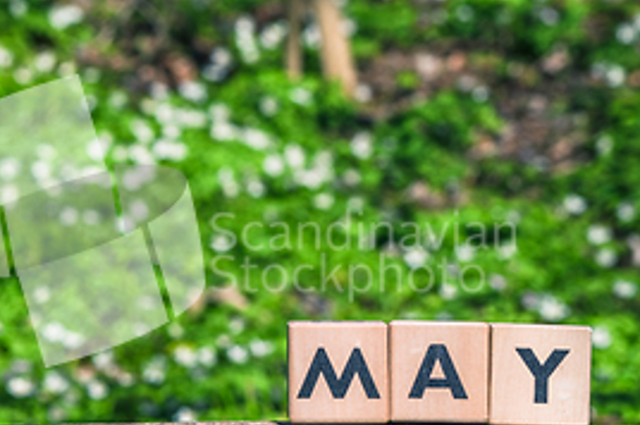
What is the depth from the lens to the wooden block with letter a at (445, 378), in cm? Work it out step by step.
Edges: (438, 322), (438, 423)
True size across the line of sight ≈ 16.6 cm
Size in pixels = 423 - 322 = 101 px
Focal length ≈ 950 px
Depth = focal length · true size / size in pixels = 950 · 16.6 / 101 = 156.1 cm
